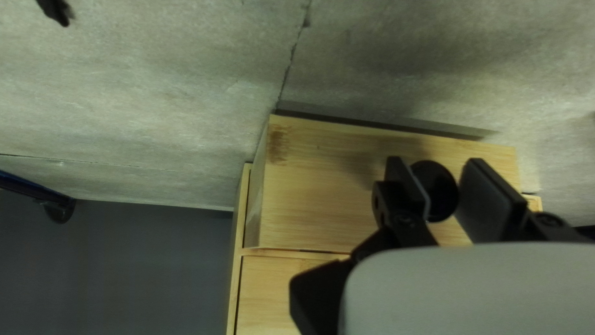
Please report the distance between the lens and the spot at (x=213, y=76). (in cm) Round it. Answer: 17
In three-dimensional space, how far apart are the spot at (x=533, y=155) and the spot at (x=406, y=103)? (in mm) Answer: 144
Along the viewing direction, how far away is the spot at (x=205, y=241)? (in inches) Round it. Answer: 26
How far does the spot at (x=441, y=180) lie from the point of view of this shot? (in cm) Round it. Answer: 16
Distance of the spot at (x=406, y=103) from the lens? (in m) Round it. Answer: 0.19
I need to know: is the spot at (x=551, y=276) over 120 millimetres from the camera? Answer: no
